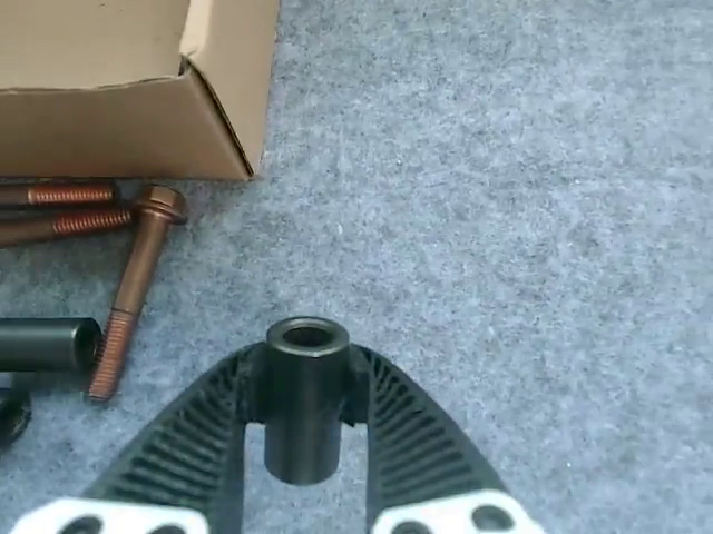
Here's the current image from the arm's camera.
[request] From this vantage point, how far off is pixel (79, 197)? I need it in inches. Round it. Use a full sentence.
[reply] The distance between the lens and pixel (79, 197) is 7 inches.
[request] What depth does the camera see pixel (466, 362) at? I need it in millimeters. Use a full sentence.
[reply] The distance between the lens and pixel (466, 362) is 163 millimeters.
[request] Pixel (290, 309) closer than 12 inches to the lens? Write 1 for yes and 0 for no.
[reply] 1
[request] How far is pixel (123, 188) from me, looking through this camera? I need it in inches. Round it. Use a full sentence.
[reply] The z-distance from the camera to pixel (123, 188) is 7 inches.
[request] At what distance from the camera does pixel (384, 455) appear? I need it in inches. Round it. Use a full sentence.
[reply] Measured from the camera, pixel (384, 455) is 4 inches away.
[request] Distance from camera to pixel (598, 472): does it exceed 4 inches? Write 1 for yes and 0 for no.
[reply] 1
